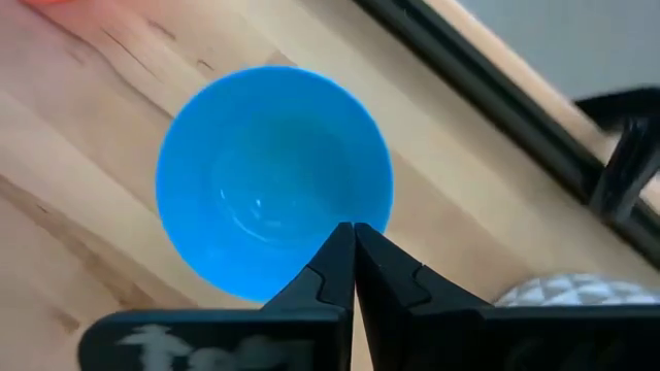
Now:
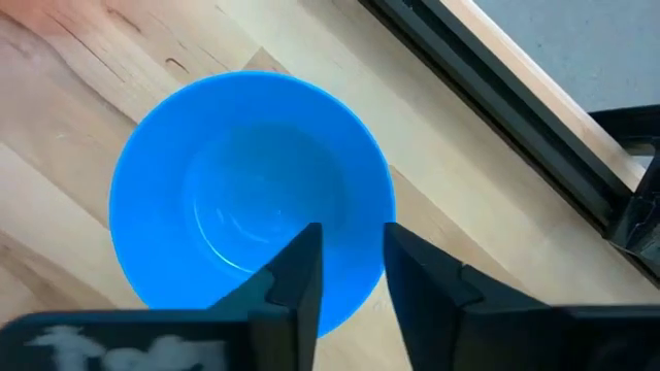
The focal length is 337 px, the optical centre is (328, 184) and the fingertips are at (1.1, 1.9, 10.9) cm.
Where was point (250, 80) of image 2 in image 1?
[266, 75]
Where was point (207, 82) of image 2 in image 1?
[230, 79]
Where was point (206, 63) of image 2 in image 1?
[230, 63]
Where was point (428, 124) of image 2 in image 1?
[423, 111]
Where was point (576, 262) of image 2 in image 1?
[558, 228]
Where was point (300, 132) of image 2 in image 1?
[312, 118]
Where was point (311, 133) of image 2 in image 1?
[321, 118]
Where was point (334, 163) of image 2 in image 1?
[341, 145]
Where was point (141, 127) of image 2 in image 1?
[176, 120]
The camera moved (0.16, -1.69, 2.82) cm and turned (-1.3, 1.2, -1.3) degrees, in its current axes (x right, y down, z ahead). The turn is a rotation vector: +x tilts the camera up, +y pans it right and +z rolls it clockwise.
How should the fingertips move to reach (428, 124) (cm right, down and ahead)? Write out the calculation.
In image 1: (423, 111)
Lens distortion: small
With the camera's turn undone = (423, 111) rotated by (1.3, -1.2, 1.3) degrees = (418, 105)
Shift in y = 105 - 124 = -19 px
Pixels from centre = 105 - 184 = -79 px
Depth = (focal length × move down - pixels from centre × move ahead) / shift = (337 × (-1.69) - (-79) × 2.82) / (-19) = (-569.53 - (-222.78)) / (-19) = -346.75 / (-19) = 18.2 cm
Right of the camera = (x - centre x) × depth / focal length = (428 - 328) × 18.2 / 337 = 5.4 cm
Down from the camera = (y - centre y) × depth / focal length = (124 - 184) × 18.2 / 337 = -3.2 cm
Offset = (right, down, depth) - fingertips = (5.4, -3.2, 18.2) - (1.1, 1.9, 10.9) = (4.3, -5.1, 7.3) cm
Between the fingers? no
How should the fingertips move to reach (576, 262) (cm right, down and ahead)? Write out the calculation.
In image 1: (558, 228)
Lens distortion: small
With the camera's turn undone = (558, 228) rotated by (1.3, -1.2, 1.3) degrees = (546, 225)
Shift in y = 225 - 262 = -37 px
Pixels from centre = 225 - 184 = 41 px
Depth = (focal length × move down - pixels from centre × move ahead) / shift = (337 × (-1.69) - 41 × 2.82) / (-37) = (-569.53 - 115.62) / (-37) = -685.15 / (-37) = 18.5 cm
Right of the camera ≈ 13.8 cm
Down from the camera ≈ 4.4 cm
Offset = (right, down, depth) - fingertips = (13.8, 4.4, 18.5) - (1.1, 1.9, 10.9) = (12.7, 2.5, 7.6) cm
Between the fingers? no
